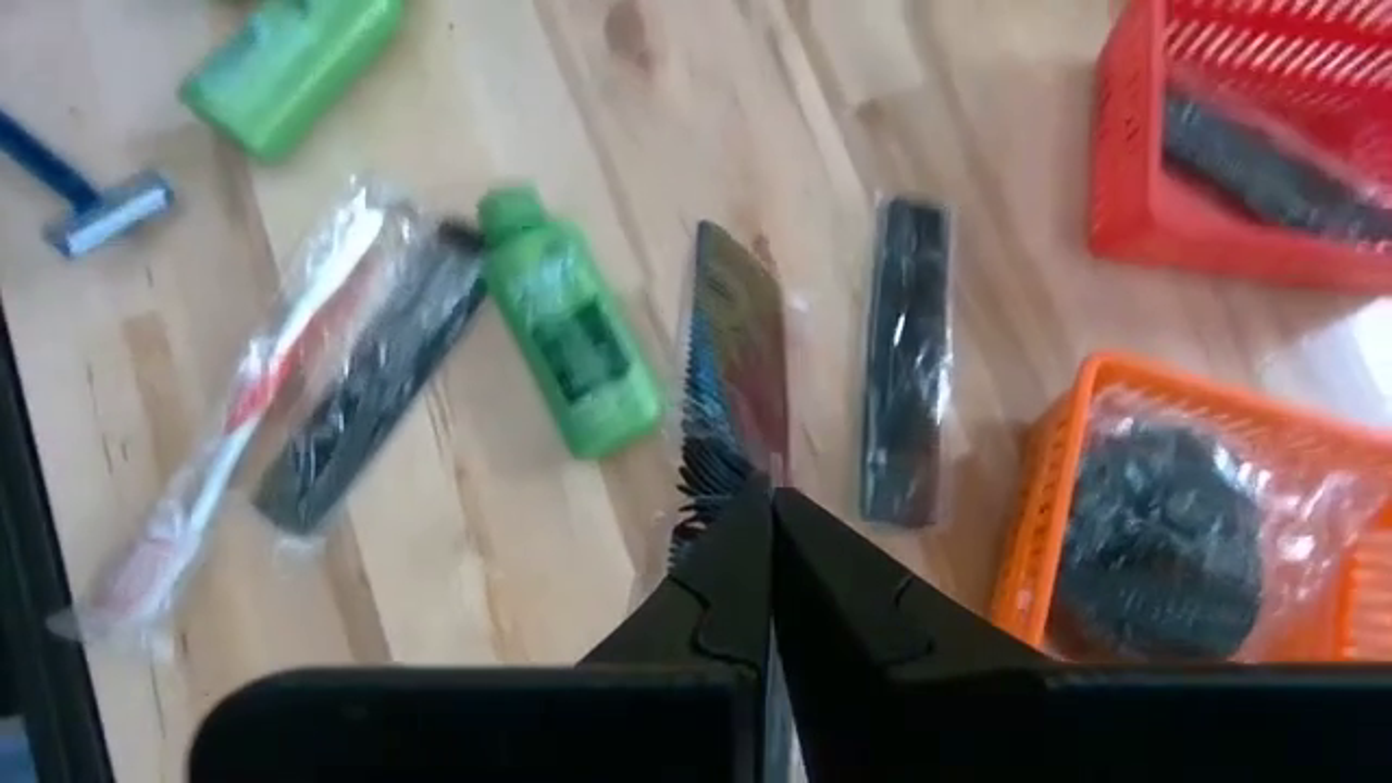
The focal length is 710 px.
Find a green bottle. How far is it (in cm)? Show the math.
Location: (570, 327)
Edges: (499, 189), (626, 444)
Size in pixels = √((626 - 499)² + (444 - 189)²) = 285 px
Actual size ≈ 10.0 cm
Distance = focal length · actual size / size in pixels = 710 · 10.0 / 285 = 24.9 cm
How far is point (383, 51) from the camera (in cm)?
27.9
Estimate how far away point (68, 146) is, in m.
0.264
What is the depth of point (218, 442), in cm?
24.2
